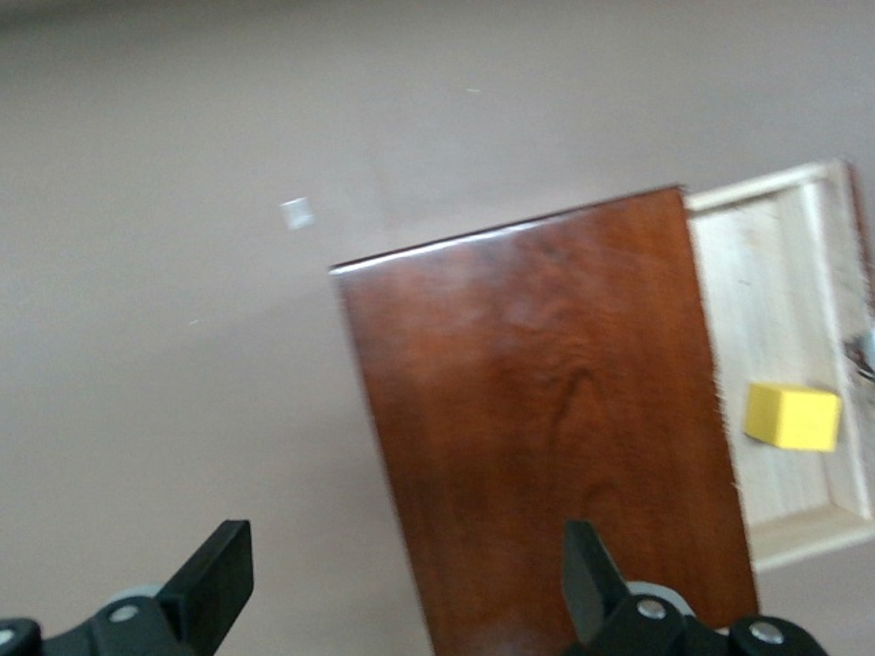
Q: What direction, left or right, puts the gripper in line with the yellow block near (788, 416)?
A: right
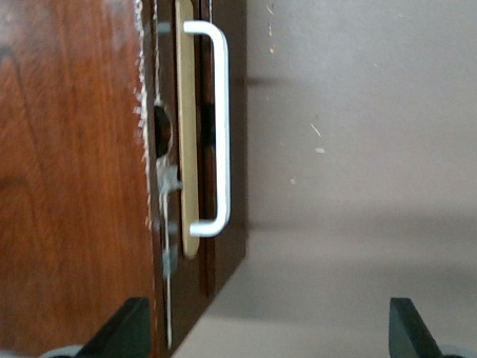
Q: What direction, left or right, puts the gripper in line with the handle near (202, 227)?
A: left
